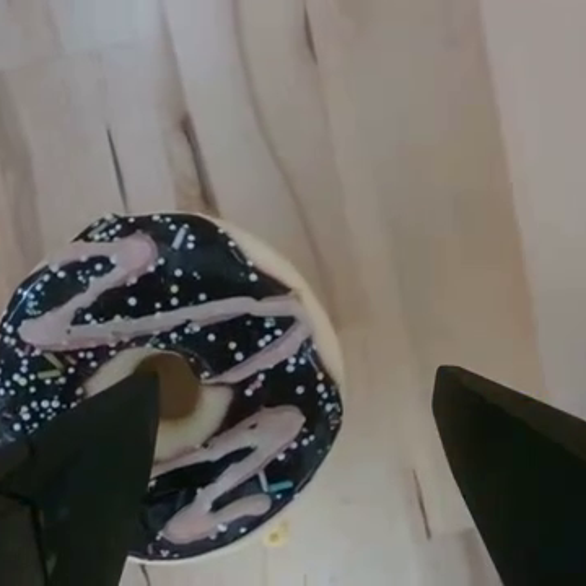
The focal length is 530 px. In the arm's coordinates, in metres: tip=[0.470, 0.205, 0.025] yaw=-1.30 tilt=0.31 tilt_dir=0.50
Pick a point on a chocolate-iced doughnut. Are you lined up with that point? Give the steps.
Chocolate-iced doughnut: pixel (166, 287)
Going straight down, the gripper lands at: (304, 389)
Offset right in the picture ~ -0.028 m
Offset up in the picture ~ 0.021 m
Picture right, in the arm's axes = (cos(yaw), sin(yaw)) = (cos(-1.30), sin(-1.30)) = (0.267, -0.964)
Picture up, in the arm's axes = (-sin(yaw), cos(yaw)) = (0.964, 0.267)
Move = offset right * picture right + offset up * picture up = -0.028 * (0.267, -0.964) + 0.021 * (0.964, 0.267) = (0.013, 0.033) m
New position = tip + move = (0.470, 0.205) + (0.013, 0.033) = (0.483, 0.238) m
Distance to move = sqrt(0.013**2 + 0.033**2) = 0.035 m
Lined up (within 0.02 m)? 0.035 >= 0.02, so no
